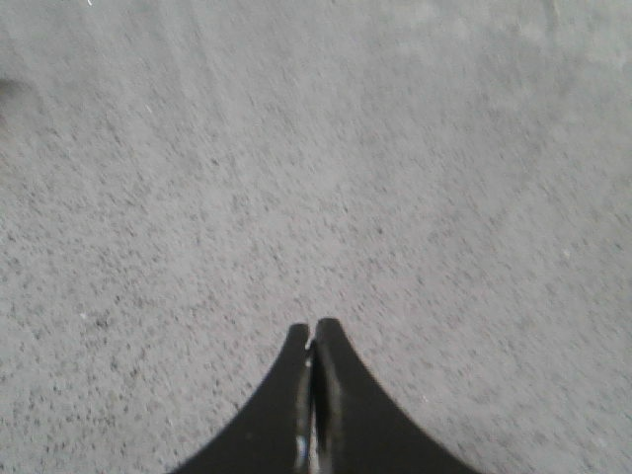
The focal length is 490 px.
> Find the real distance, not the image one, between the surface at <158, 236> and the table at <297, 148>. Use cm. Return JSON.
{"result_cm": 12.0}
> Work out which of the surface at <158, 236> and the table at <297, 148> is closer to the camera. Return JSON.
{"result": "surface at <158, 236>"}
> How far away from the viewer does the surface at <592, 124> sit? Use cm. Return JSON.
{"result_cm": 38.5}
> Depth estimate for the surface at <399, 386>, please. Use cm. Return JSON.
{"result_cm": 24.0}
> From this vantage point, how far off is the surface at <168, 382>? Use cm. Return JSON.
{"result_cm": 23.8}
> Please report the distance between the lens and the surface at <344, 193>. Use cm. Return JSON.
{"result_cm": 32.7}
